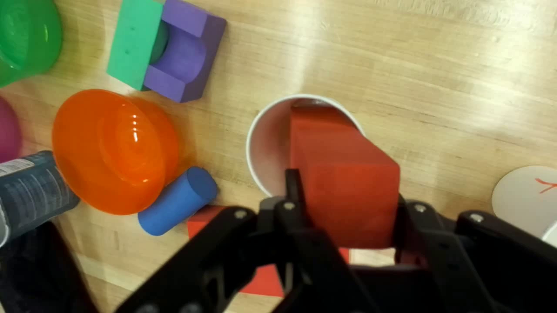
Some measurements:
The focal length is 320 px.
Between the red block @ 349,172 and the blue cylinder @ 190,192, which has the smaller pixel column number, counting from the image's left edge: the red block @ 349,172 or the blue cylinder @ 190,192?
the blue cylinder
Would a camera move just long enough to touch the blue cylinder @ 190,192 be too short to touch the red block @ 349,172?
no
If the orange bowl @ 115,138 were dragged vertically to the bottom of the photo, would the bottom-left quarter contain it?
yes
If the arm must stay on the far side of the red block @ 349,172 from the blue cylinder @ 190,192, which side of the red block @ 349,172 should it be on, left or right?
right
Would the orange bowl @ 115,138 appear on the left or right if this photo were shown mirrored?
right
